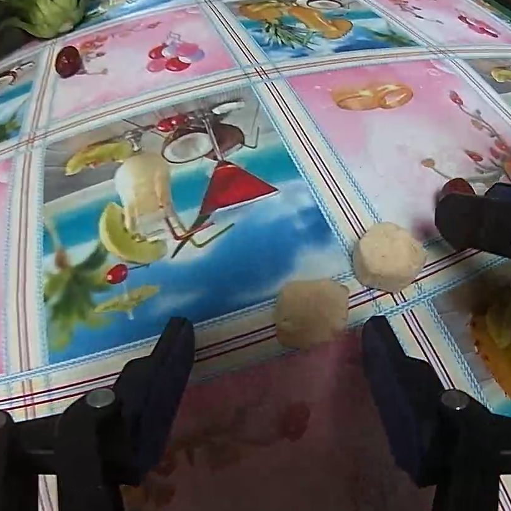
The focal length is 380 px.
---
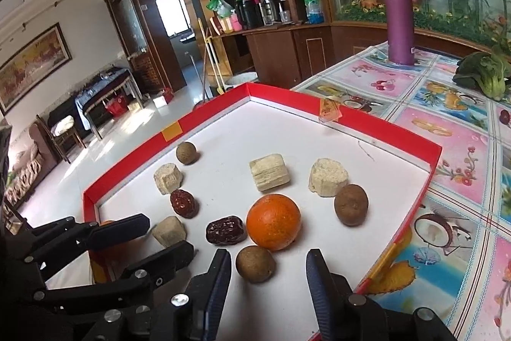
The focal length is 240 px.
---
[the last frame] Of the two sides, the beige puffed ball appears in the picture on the left.
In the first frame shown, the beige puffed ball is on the right.
